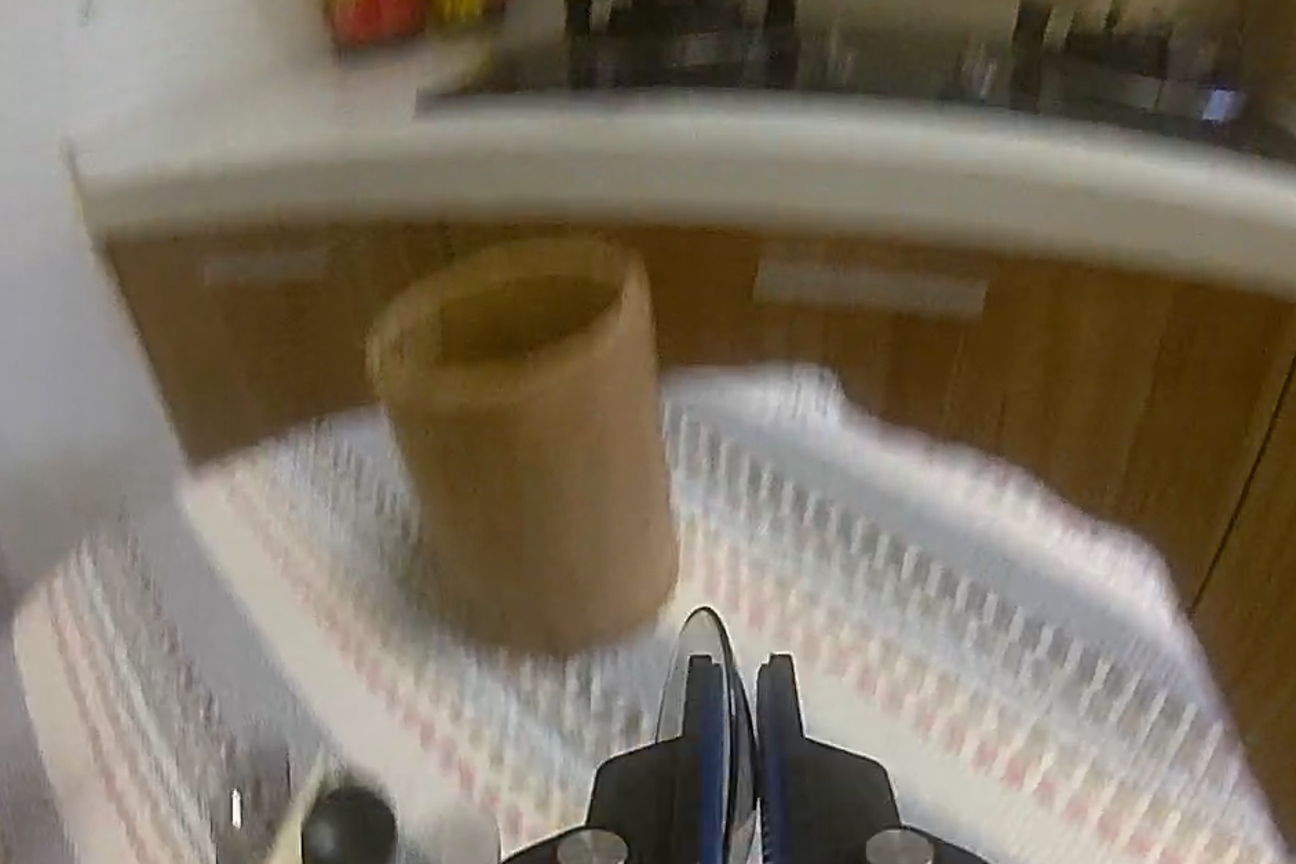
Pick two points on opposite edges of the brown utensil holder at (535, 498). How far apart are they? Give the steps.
Physical span ≈ 8.5 cm
Edge pixels: (405, 464), (661, 434)
Apparent span = √((661 − 405)² + (464 − 434)²) = 258 px
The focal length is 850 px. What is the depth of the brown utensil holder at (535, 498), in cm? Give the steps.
Depth = focal length × physical span ÷ apparent span = 850 × 8.5 ÷ 258 = 28.0 cm
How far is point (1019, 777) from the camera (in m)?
0.27
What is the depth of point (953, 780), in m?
0.27
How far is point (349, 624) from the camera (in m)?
0.33
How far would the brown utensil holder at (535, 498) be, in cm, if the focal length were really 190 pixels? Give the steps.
Depth = focal length × physical span ÷ apparent span = 190 × 8.5 ÷ 258 = 6.3 cm
